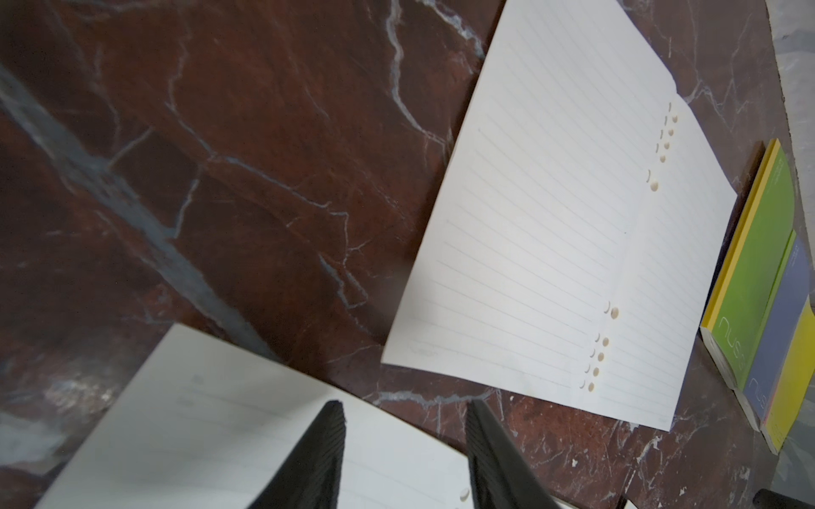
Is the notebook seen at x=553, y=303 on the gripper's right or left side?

Right.

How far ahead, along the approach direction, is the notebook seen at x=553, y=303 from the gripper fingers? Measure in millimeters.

69 millimeters.

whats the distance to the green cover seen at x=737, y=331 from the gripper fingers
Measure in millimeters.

381 millimeters.

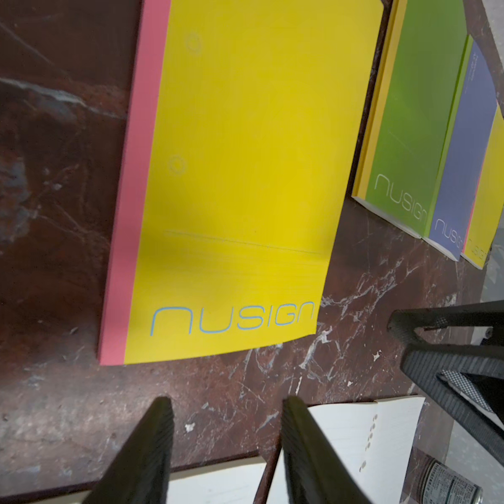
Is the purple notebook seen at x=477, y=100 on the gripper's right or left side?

Right.

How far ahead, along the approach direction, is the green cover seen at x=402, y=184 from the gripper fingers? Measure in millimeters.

182 millimeters.

